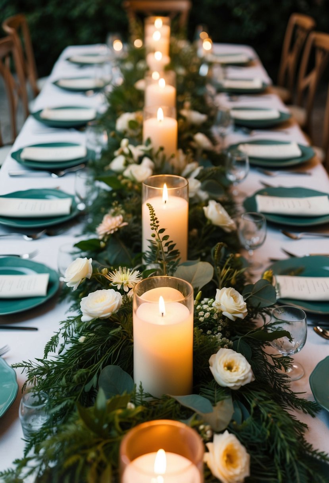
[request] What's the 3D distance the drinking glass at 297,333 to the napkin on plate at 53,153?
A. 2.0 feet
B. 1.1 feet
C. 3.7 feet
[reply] C
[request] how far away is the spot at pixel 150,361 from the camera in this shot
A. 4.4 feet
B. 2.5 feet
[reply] A
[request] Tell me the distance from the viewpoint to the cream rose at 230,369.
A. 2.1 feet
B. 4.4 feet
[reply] B
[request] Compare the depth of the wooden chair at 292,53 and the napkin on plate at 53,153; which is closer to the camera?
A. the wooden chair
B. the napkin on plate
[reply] B
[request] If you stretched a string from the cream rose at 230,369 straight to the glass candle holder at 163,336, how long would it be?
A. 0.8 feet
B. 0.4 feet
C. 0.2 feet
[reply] B
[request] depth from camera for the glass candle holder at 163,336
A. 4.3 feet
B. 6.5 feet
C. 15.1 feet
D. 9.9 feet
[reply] A
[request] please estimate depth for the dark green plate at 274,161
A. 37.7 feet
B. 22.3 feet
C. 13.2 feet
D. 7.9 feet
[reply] D
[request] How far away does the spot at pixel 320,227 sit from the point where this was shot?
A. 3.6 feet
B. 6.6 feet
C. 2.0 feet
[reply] B
